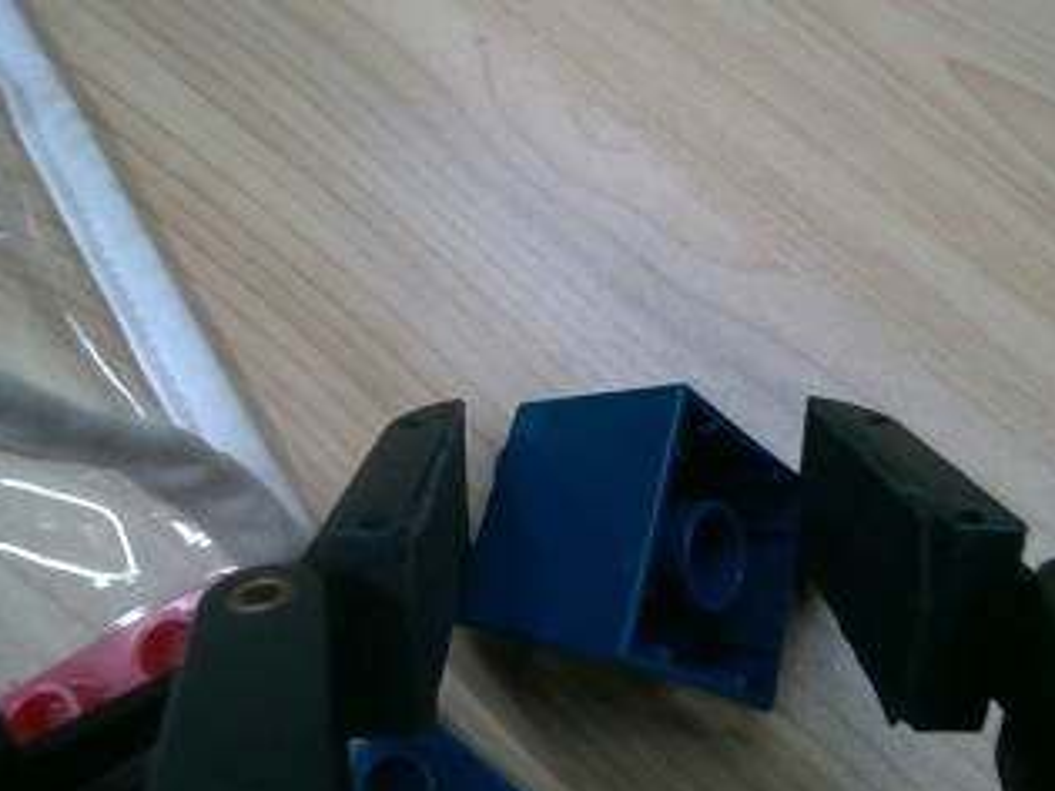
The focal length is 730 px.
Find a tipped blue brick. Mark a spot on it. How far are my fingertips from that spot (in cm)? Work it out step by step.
Where the fingertips would meet: at (629, 444), depth ~ 11.2 cm
Tipped blue brick: at (624, 537), depth ~ 7.6 cm
Forward = object depth - fingertip depth = 7.6 - 11.2 = -3.6 cm
Right of the fingertips ~ -0.3 cm
Down from the fingertips ~ 0.8 cm
Distance = sqrt(forward**2 + right**2 + down**2) = sqrt((-3.6)**2 + (-0.3)**2 + 0.8**2) = 3.7 cm
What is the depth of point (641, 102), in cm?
13.9
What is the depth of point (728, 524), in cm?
8.4
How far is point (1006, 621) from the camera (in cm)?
6.5
